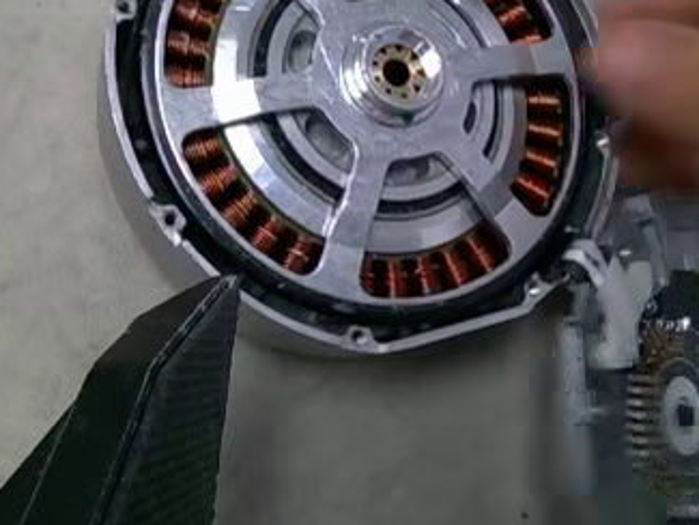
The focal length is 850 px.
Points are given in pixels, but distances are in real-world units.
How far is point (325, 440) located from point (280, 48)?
0.068m

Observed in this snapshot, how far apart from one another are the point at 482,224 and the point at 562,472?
2.09 inches

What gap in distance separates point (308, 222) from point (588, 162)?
0.057m

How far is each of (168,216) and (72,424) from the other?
2.32 inches

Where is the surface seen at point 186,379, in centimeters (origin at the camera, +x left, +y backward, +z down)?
(1.6, -8.8, 1.2)

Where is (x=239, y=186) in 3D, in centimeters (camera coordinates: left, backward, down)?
(1.8, -13.8, -1.3)

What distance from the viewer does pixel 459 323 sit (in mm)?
145

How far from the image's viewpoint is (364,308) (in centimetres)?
14.1

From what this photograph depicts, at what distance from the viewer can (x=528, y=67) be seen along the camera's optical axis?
0.515 feet

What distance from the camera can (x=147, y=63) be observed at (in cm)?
13.5

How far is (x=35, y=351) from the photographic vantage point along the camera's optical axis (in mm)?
137

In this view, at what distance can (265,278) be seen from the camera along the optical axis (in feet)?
0.451

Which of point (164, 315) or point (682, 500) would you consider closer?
point (164, 315)

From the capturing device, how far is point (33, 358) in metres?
0.137

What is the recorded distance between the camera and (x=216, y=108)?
13.7 centimetres

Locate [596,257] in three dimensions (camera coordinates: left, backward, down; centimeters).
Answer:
(-4.6, -15.5, -0.1)

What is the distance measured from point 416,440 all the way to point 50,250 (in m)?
0.071

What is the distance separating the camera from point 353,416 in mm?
154

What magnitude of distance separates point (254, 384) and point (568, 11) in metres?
0.094

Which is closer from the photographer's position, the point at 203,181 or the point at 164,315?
the point at 164,315

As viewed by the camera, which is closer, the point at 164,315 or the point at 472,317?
the point at 164,315
